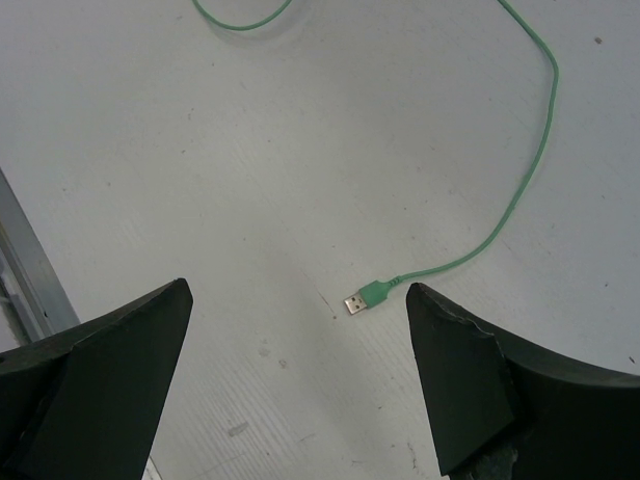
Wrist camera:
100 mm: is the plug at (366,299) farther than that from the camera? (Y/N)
Y
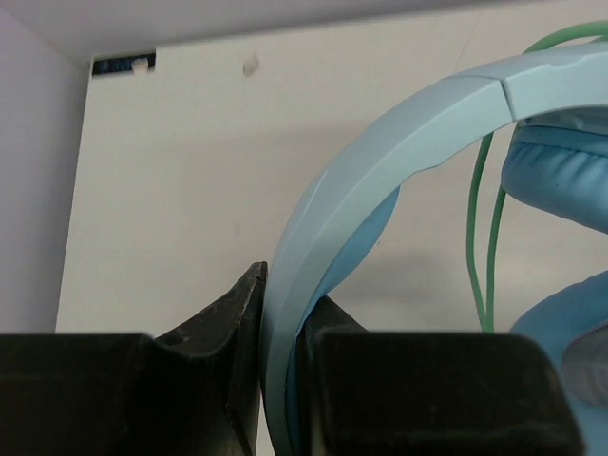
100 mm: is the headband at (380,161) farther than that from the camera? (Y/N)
N
